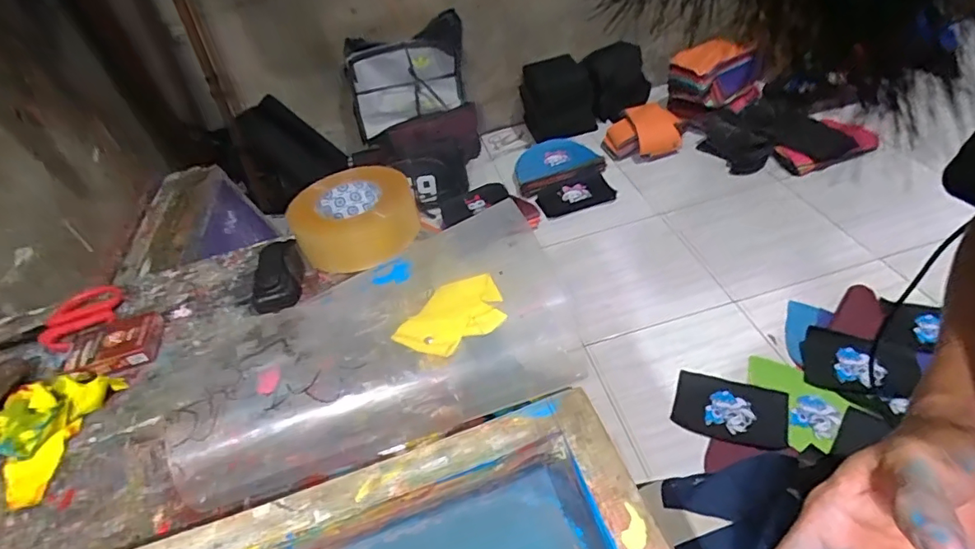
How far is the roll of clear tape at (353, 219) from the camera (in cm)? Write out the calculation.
Edge pixels: (294, 236), (415, 196)
Real span: about 14.8 cm
Apparent span = sqrt((415 - 294)^2 + (236 - 196)^2) = 127 px
Focal length: about 510 px
Depth = focal length * real span / apparent span = 510 * 14.8 / 127 = 59.4 cm
